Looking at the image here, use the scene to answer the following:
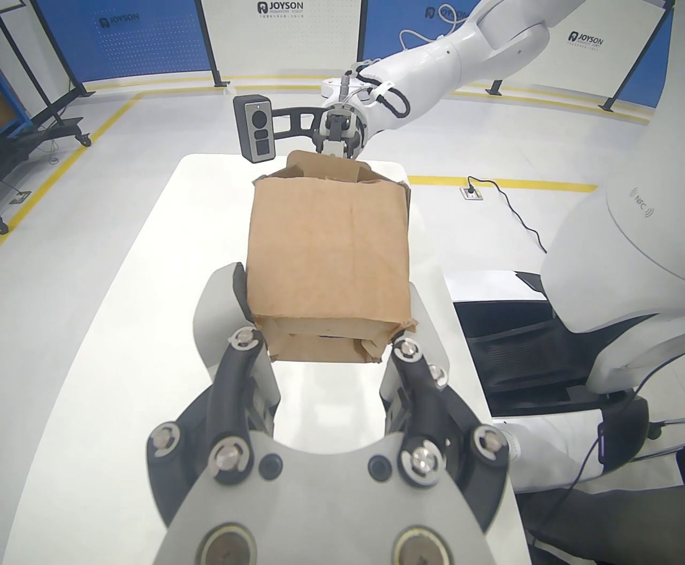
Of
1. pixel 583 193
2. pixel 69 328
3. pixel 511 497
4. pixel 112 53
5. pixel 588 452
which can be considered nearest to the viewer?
pixel 511 497

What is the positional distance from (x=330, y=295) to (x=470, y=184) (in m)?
1.974

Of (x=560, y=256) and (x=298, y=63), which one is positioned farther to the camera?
(x=298, y=63)

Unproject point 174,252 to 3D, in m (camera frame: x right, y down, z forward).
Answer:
(-0.289, -0.066, 0.478)

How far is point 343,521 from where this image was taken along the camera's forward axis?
51mm

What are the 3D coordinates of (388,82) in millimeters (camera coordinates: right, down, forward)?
(75, -250, 301)

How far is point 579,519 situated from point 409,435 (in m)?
0.736

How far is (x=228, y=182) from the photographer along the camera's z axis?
61.3 cm

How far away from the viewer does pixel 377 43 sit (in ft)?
7.545

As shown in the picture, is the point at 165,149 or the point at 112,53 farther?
the point at 112,53

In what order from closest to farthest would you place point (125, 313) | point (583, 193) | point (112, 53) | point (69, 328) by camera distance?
point (125, 313) < point (69, 328) < point (583, 193) < point (112, 53)

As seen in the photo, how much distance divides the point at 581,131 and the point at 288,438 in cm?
349.2

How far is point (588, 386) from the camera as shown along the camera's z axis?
0.573 m

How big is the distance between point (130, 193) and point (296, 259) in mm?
1967

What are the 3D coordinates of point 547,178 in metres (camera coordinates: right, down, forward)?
(1.588, -0.786, 1.755)

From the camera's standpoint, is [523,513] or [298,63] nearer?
[523,513]

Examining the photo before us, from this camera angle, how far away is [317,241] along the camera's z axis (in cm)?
11.5

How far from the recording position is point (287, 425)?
0.323m

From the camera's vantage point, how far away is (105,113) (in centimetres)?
224.4

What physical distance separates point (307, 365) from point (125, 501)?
259 millimetres

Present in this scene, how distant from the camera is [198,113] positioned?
2.212m

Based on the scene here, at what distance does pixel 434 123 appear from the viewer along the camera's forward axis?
2192 mm

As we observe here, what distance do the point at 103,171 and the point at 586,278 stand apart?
2487 millimetres
